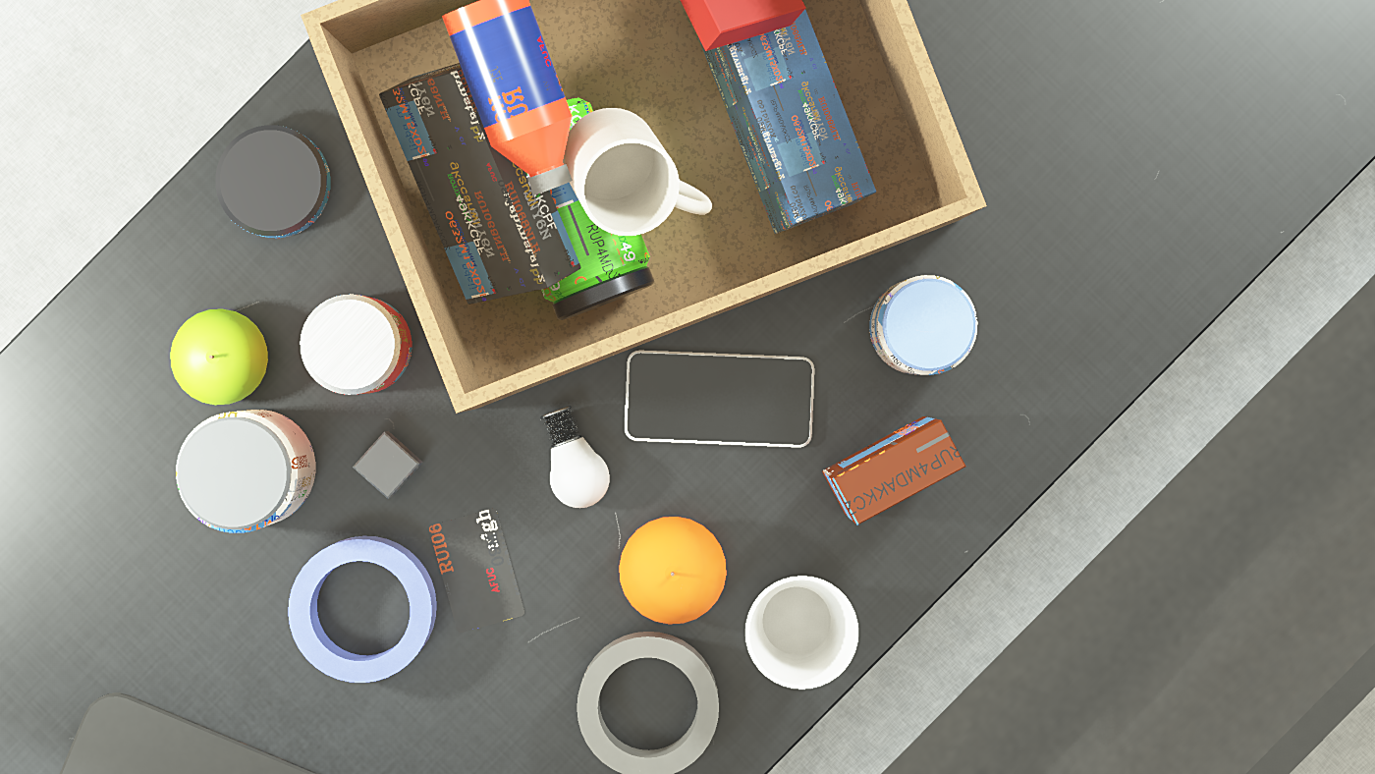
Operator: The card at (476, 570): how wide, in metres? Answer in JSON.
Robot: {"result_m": 0.05}
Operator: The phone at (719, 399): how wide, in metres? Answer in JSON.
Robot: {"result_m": 0.07}
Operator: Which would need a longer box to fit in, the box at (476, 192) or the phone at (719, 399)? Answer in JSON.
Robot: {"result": "box"}
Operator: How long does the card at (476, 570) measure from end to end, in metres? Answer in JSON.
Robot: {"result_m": 0.09}
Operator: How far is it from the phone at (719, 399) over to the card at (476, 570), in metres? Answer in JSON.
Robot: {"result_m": 0.23}
